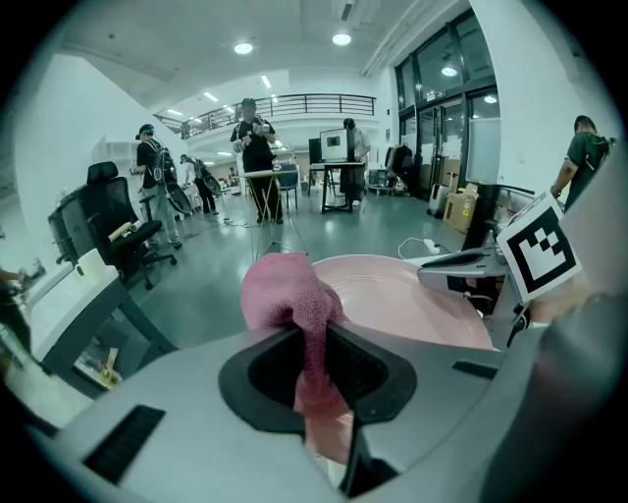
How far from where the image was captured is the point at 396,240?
1.471m

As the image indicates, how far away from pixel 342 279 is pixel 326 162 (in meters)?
2.326

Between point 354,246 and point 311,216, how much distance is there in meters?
1.067

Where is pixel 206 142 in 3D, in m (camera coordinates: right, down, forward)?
(-4.029, -4.074, 4.238)

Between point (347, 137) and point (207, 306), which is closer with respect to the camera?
point (207, 306)

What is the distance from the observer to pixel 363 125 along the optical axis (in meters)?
4.643

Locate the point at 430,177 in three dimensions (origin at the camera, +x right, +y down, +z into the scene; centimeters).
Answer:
(326.5, -201.1, 326.1)

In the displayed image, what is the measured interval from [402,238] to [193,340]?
1979 mm

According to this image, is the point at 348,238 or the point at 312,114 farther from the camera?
the point at 312,114

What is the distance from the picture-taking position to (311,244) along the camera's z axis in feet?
4.735

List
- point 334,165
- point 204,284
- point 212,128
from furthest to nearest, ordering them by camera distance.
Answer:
point 212,128 > point 334,165 > point 204,284

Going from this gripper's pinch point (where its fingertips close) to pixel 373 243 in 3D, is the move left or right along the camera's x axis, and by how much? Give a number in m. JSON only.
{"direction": "right", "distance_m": 0.599}

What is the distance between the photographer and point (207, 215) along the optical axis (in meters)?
2.961

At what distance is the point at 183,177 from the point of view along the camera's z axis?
297.9 centimetres

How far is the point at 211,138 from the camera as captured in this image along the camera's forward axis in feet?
13.727

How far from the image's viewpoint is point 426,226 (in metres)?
1.827

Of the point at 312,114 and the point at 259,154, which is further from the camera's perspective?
the point at 312,114

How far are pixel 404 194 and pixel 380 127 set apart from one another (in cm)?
304.1

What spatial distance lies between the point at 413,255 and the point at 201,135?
7293 mm

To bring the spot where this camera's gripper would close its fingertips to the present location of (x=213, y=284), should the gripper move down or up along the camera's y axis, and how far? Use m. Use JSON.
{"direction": "down", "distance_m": 0.208}

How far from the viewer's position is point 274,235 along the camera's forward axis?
1.677 m

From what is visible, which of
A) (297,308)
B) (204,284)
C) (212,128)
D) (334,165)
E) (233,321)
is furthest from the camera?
(212,128)

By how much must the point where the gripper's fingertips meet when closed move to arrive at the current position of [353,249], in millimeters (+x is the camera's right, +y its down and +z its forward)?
(372, -60, 1232)

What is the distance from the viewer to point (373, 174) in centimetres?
516.6

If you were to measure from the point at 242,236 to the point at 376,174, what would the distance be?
5.425m

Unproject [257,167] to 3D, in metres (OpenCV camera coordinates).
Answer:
(-0.705, -1.060, 1.715)

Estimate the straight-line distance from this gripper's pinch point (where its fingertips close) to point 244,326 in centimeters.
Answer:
78.1
